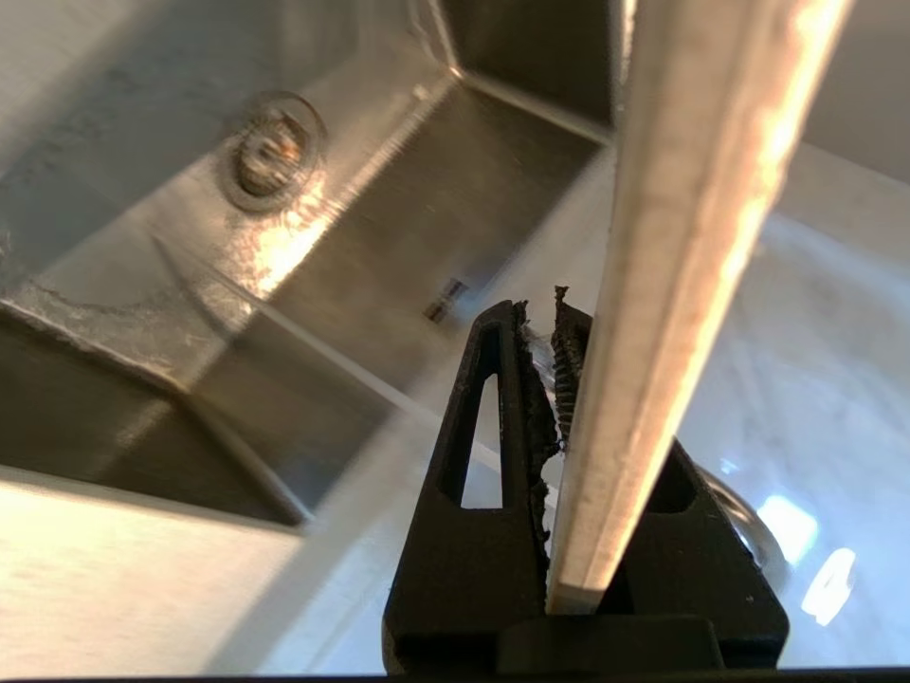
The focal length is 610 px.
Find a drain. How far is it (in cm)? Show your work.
Pixel: (272, 153)
Edges: (230, 201), (311, 107)
Span in the image = √((311 - 230)² + (201 - 107)²) = 124 px
Real span ≈ 11.6 cm
Depth = focal length · real span / span in the image = 610 · 11.6 / 124 = 57.1 cm
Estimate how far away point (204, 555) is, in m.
0.426
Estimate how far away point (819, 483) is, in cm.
57.4
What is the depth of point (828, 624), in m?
0.528
